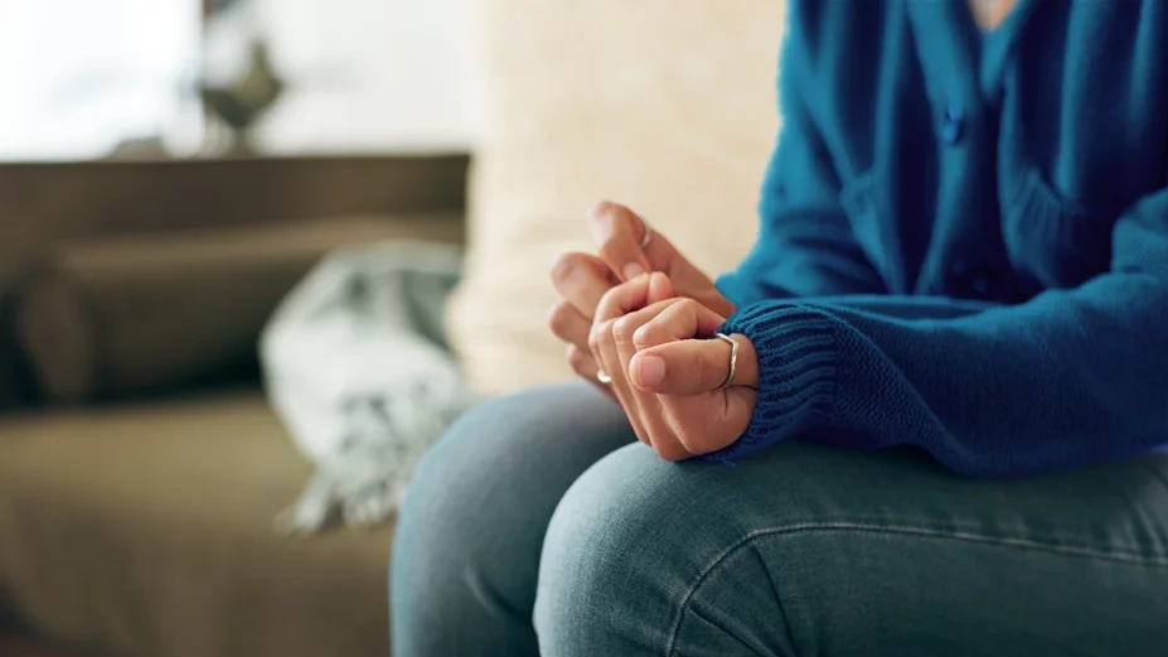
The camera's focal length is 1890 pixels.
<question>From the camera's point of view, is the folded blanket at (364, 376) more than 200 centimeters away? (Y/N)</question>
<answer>Y</answer>
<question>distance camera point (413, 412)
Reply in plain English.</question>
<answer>The estimated depth of point (413, 412) from the camera is 240 centimeters.</answer>
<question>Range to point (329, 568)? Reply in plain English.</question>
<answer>Point (329, 568) appears at a camera distance of 214 centimeters.</answer>
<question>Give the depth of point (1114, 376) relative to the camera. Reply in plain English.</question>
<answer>By my estimate, point (1114, 376) is 153 centimeters from the camera.</answer>
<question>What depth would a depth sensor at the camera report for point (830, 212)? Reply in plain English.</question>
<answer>By my estimate, point (830, 212) is 183 centimeters from the camera.</answer>
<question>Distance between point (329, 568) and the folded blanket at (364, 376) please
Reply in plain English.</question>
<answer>A string stretched from point (329, 568) to the folded blanket at (364, 376) would measure 41 centimeters.</answer>
